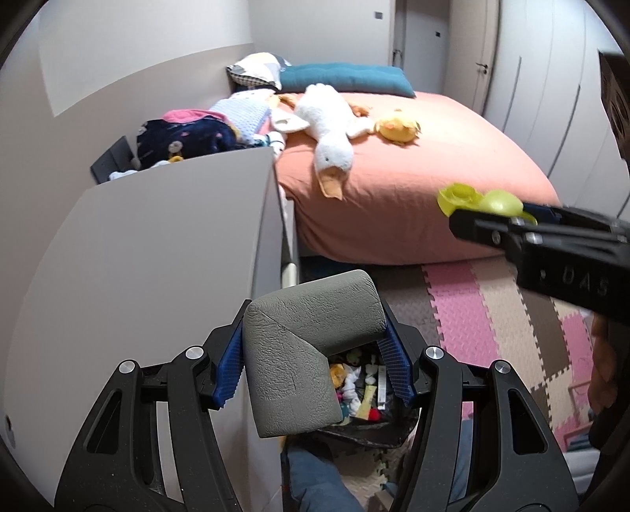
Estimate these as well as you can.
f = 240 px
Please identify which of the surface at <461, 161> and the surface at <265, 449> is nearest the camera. the surface at <265, 449>
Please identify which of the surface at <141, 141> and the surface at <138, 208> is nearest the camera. the surface at <138, 208>
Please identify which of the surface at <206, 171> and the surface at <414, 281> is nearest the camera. the surface at <206, 171>
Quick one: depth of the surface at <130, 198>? 13 inches
